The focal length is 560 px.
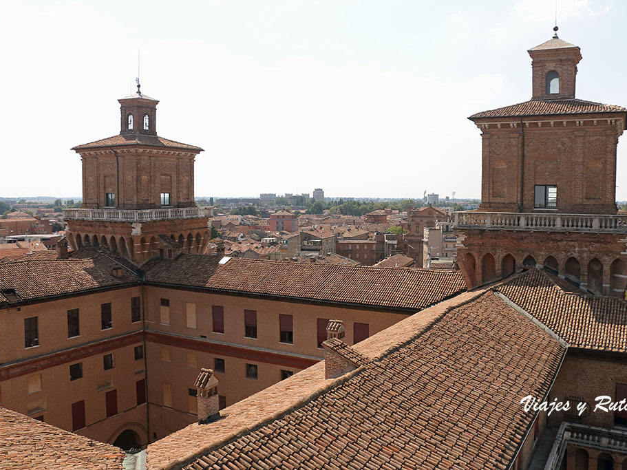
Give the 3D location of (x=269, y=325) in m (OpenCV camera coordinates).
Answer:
(-2.08, 4.29, 26.36)

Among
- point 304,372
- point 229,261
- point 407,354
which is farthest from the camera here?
point 229,261

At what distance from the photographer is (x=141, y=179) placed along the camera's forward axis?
104 ft

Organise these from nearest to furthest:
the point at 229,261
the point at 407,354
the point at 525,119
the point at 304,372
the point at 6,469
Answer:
the point at 6,469
the point at 407,354
the point at 304,372
the point at 525,119
the point at 229,261

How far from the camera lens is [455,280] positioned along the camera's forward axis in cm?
2358

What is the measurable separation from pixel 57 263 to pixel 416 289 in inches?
699

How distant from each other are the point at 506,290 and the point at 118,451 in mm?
14275

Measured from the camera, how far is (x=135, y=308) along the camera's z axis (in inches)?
1186

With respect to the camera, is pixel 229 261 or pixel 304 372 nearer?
pixel 304 372

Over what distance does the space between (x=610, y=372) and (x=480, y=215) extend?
832cm

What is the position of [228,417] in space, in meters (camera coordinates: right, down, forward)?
(-1.89, 4.07, 12.47)

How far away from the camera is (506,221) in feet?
74.2

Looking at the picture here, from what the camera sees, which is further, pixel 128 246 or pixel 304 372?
pixel 128 246

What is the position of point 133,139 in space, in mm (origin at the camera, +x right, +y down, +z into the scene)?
(-10353, -5513, 32344)

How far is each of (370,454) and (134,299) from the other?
23.2m

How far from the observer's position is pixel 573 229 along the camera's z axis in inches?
839

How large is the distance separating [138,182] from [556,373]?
2440cm

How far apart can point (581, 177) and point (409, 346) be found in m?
13.3

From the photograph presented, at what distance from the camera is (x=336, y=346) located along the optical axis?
41.8 ft

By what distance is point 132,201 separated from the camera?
3170cm

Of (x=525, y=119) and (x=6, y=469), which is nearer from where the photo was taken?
(x=6, y=469)

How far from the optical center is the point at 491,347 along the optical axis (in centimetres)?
1490

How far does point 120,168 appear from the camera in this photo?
3201 cm
